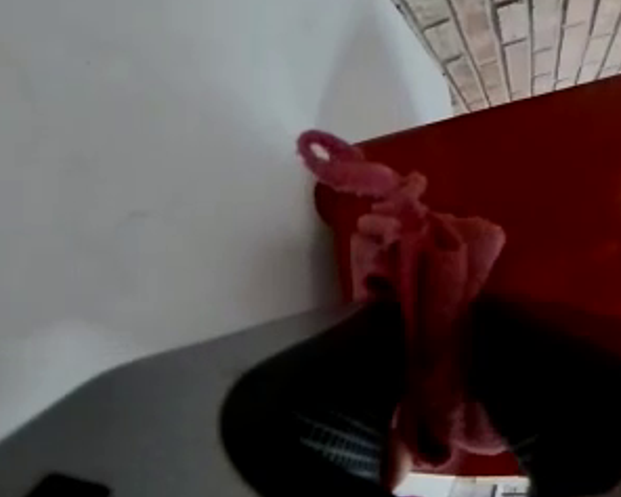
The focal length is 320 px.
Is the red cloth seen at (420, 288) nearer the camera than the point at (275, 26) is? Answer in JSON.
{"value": true}

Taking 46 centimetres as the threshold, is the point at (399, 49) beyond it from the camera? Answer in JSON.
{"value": false}

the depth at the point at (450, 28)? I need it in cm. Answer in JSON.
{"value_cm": 36.7}

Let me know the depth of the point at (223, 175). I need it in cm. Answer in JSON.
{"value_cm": 14.5}

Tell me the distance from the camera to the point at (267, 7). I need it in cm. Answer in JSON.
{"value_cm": 15.8}

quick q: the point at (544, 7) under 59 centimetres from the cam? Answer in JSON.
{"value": true}

